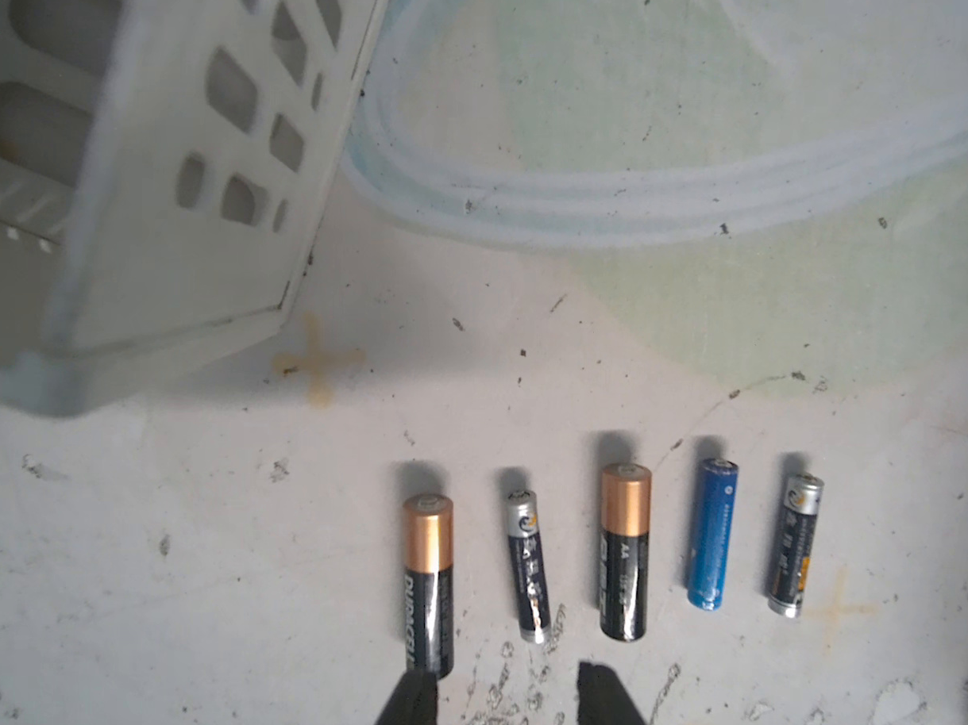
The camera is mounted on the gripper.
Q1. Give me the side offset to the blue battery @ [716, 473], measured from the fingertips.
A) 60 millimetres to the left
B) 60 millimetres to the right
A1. B

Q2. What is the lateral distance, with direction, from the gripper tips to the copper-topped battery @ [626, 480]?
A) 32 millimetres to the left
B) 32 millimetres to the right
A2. B

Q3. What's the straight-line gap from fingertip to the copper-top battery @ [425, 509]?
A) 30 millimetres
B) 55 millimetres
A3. B

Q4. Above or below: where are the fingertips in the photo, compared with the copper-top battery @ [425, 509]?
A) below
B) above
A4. A

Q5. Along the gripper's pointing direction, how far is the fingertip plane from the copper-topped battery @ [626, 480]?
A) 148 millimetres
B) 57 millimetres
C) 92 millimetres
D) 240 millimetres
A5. B

